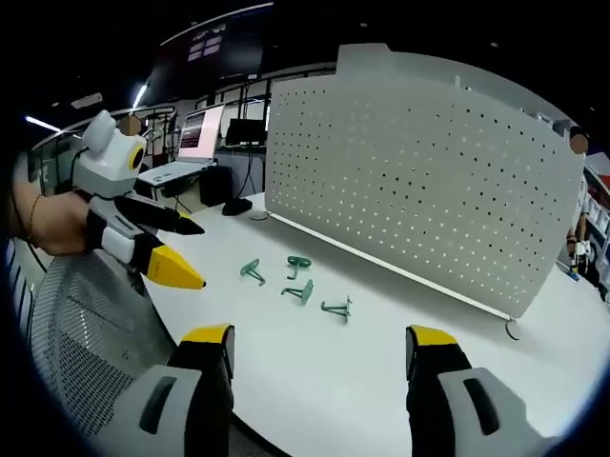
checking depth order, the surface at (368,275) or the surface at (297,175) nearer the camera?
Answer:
The surface at (368,275).
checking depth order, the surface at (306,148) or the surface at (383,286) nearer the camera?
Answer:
The surface at (383,286).
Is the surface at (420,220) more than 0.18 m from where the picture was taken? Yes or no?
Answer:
Yes.
